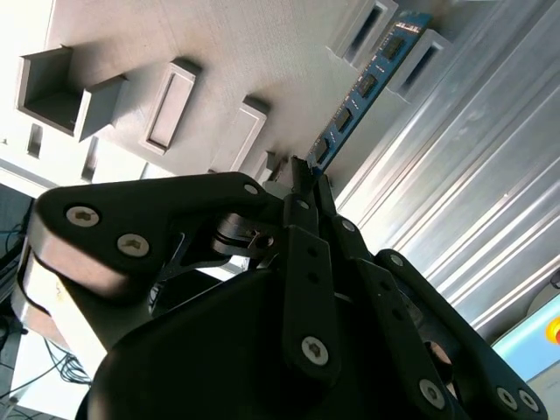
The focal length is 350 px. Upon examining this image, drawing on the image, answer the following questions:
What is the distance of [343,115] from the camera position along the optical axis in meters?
0.16

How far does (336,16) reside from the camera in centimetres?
19.2

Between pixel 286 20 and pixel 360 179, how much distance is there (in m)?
0.12

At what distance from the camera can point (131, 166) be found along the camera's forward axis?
253 millimetres

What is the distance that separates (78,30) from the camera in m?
0.20

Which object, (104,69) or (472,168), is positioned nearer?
(104,69)

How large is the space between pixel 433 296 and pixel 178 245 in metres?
0.08

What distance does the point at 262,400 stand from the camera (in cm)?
6.1

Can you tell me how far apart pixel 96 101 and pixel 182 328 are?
0.17 metres

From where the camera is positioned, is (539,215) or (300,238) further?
(539,215)

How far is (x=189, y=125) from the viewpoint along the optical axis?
0.23 meters

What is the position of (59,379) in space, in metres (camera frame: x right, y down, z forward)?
(-1.052, 0.824, 1.640)

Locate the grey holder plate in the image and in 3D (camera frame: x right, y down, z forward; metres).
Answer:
(263,52), at (-0.009, -0.091, 0.203)

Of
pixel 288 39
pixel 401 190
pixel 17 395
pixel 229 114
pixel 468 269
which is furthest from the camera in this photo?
pixel 17 395

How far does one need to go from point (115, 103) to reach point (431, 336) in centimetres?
21.7

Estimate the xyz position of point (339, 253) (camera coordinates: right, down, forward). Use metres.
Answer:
(0.020, 0.015, 0.114)

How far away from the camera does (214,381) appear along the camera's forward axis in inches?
2.35

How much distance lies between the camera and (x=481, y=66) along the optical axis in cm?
20.7
